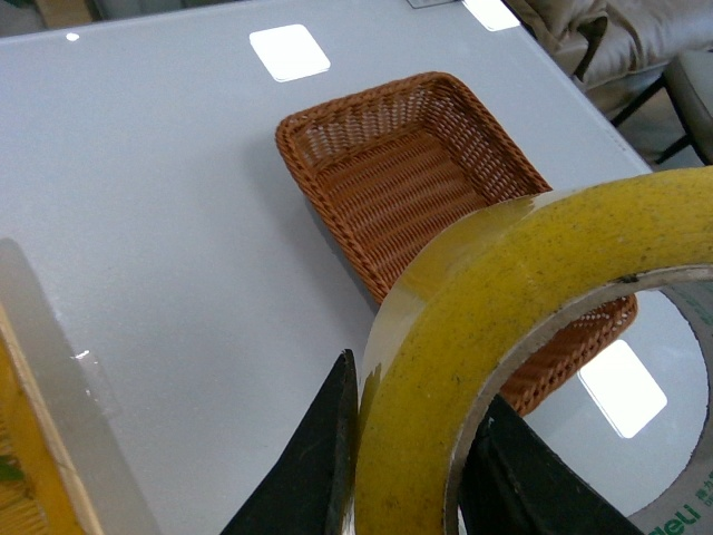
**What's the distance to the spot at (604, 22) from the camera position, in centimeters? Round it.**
109

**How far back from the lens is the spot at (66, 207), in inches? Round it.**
16

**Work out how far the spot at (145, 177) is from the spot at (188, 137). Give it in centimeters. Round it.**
7

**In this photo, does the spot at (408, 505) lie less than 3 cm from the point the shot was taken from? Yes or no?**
No.

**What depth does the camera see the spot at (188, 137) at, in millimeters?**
483

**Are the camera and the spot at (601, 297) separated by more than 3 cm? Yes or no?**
Yes.

